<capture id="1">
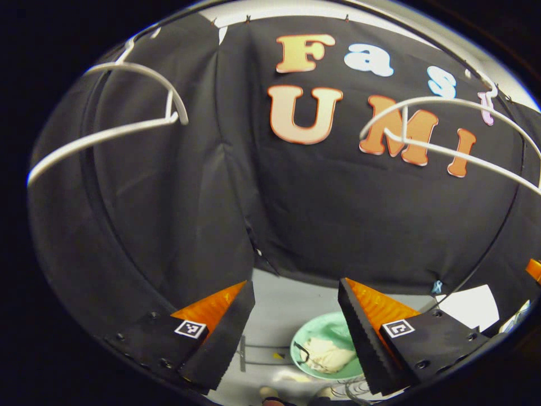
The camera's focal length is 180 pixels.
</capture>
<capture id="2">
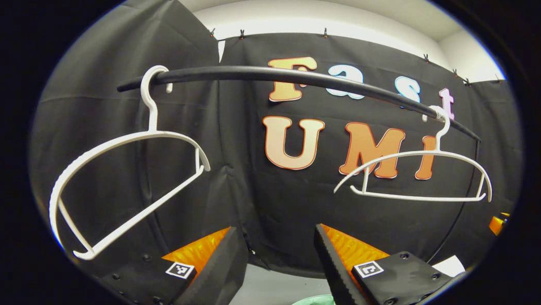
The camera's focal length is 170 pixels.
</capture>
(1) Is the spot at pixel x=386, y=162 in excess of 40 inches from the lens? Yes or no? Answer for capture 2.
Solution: no
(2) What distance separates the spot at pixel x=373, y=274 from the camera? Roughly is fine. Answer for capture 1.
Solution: 35 inches
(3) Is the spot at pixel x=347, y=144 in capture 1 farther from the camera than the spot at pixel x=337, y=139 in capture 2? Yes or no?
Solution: no
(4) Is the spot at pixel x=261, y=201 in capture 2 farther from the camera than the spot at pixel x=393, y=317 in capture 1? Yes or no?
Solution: yes
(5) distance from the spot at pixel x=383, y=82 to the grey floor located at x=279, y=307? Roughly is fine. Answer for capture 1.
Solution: 64 inches
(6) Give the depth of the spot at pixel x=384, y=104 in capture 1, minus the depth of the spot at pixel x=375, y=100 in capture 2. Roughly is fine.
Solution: -7 inches
